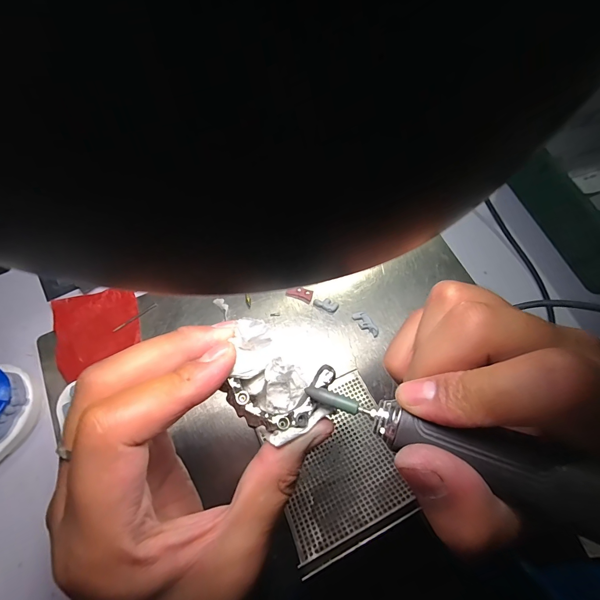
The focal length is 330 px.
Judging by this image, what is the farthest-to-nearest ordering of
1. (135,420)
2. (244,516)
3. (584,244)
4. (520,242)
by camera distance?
(520,242), (584,244), (244,516), (135,420)

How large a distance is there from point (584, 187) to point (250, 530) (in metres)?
0.433

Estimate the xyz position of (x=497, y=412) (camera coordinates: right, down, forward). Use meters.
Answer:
(0.060, 0.034, 0.100)

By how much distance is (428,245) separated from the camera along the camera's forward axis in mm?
341

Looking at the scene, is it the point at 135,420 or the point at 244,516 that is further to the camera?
the point at 244,516

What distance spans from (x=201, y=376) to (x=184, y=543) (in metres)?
0.063

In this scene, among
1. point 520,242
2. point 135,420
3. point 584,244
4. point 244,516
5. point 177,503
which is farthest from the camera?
point 520,242

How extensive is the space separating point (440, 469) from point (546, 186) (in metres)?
0.335

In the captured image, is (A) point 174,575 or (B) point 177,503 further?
(B) point 177,503

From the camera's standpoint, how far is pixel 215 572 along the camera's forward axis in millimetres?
127

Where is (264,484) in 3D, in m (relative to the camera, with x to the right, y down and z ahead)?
(-0.014, 0.075, 0.134)

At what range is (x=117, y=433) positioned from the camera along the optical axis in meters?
0.105

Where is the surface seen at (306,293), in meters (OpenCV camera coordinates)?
(0.007, -0.007, 0.316)

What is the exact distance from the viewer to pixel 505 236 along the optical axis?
1.129ft

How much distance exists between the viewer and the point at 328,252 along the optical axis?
1.324 ft

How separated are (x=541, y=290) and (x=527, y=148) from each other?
14.2 cm

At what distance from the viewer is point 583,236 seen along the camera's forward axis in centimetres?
30.3

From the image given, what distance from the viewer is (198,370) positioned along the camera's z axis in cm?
12.2

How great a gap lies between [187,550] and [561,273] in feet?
1.289

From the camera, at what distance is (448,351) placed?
120 mm

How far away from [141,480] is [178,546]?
3.2 centimetres

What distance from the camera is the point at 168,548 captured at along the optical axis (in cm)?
11.8

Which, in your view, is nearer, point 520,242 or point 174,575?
point 174,575
